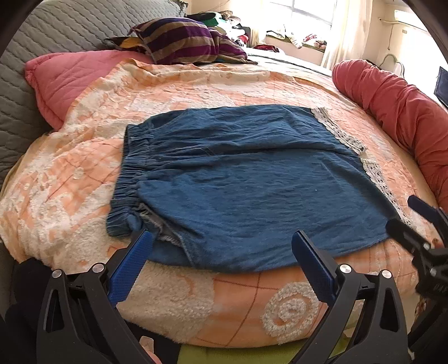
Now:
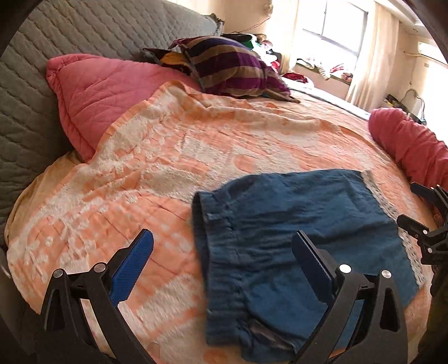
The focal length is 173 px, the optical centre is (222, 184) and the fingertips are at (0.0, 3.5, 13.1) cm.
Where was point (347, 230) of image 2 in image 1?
[275, 143]
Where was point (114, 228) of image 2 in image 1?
[69, 164]
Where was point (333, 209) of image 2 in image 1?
[261, 130]
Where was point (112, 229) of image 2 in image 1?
[69, 164]
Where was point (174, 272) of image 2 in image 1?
[101, 182]
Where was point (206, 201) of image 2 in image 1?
[132, 129]
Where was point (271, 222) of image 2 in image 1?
[185, 137]
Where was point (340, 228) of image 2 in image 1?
[263, 140]
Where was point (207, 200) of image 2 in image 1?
[132, 129]
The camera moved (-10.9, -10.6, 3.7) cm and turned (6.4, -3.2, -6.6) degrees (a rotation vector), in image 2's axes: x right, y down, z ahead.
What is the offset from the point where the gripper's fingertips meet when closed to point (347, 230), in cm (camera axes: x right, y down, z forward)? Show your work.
In image 1: (275, 143)
Lens distortion: too large to triangulate
Depth by eye ≈ 23.3 cm
Right of the camera ≈ 21.7 cm
Down from the camera ≈ 7.9 cm
Offset = (right, down, depth) − fingertips = (21.7, 7.9, 23.3) − (0.0, 3.5, 13.1) = (21.7, 4.4, 10.2) cm
Between the fingers? no
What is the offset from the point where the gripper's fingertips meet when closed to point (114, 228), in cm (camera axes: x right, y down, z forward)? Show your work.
In image 1: (69, 164)
Lens distortion: too large to triangulate
Depth by eye ≈ 20.5 cm
Right of the camera ≈ -15.5 cm
Down from the camera ≈ 6.3 cm
Offset = (right, down, depth) − fingertips = (-15.5, 6.3, 20.5) − (0.0, 3.5, 13.1) = (-15.5, 2.8, 7.4) cm
Between the fingers? no
